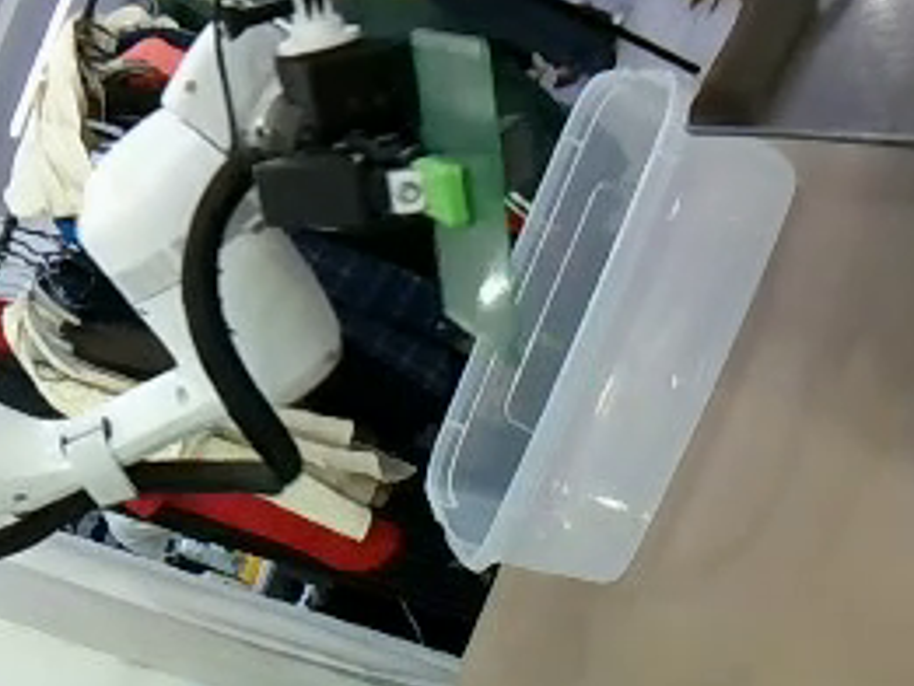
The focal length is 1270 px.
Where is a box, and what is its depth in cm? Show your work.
Position in the image: (621, 323)
Edges: (514, 564), (692, 133)
Apparent size = √((692 - 514)² + (564 - 133)²) = 466 px
Physical size ≈ 27.3 cm
Distance from the camera = focal length × physical size / apparent size = 1270 × 27.3 / 466 = 74.4 cm
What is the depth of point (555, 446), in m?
0.723
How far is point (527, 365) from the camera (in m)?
0.890
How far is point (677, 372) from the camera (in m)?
0.732
